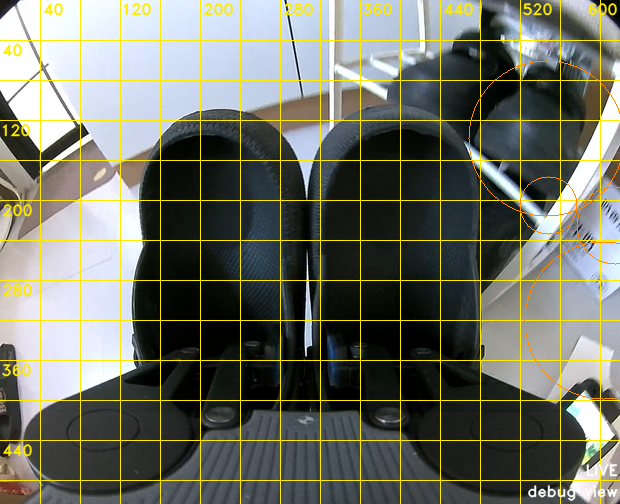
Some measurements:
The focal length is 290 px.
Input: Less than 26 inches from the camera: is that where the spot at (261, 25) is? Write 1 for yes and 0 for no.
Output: 1
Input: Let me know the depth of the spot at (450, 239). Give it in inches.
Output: 4.3
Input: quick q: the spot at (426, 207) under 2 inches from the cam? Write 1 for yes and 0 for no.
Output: 0
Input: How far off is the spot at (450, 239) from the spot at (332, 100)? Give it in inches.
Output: 15.2
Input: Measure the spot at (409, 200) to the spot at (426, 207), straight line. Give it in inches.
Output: 0.3
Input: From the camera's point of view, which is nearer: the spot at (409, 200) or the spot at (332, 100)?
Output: spot at (409, 200)
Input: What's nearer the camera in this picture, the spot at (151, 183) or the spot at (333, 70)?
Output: spot at (151, 183)
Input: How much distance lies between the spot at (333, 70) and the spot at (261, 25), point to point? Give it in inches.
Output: 6.7
